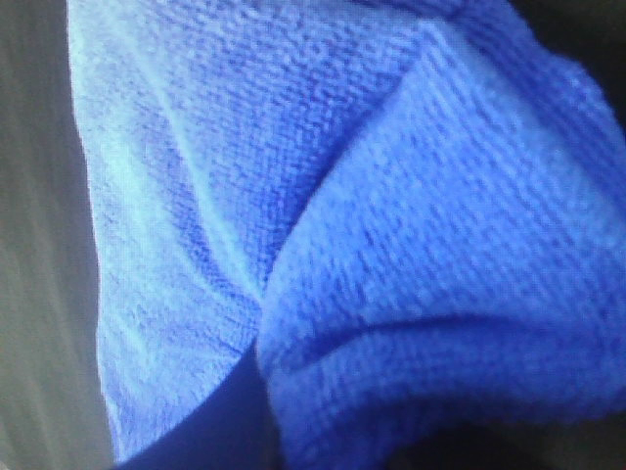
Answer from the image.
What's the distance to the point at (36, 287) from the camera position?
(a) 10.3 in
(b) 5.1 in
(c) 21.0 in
a
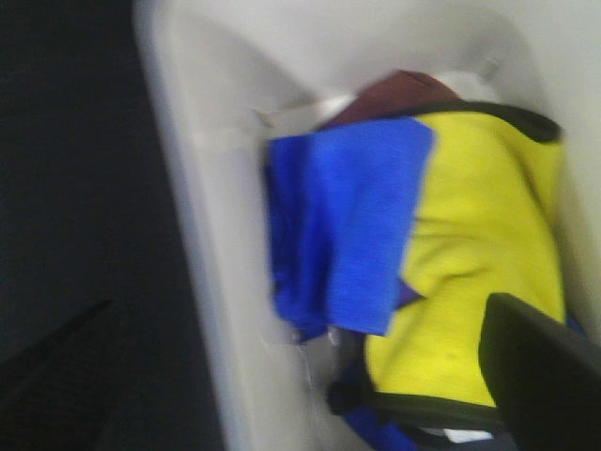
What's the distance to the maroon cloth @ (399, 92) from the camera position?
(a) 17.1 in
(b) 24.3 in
a
